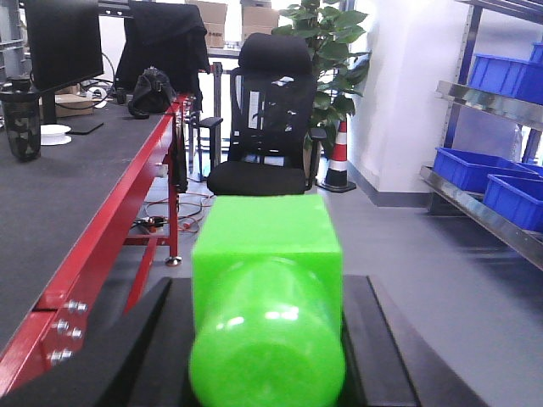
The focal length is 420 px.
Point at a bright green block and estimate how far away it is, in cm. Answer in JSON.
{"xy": [265, 246], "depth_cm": 9.1}
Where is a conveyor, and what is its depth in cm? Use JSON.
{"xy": [77, 187], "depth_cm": 94.6}
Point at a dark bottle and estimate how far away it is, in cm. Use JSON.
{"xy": [21, 119], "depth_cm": 104.4}
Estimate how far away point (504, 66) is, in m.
1.93
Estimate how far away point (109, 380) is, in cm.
7.3
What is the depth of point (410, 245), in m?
2.32
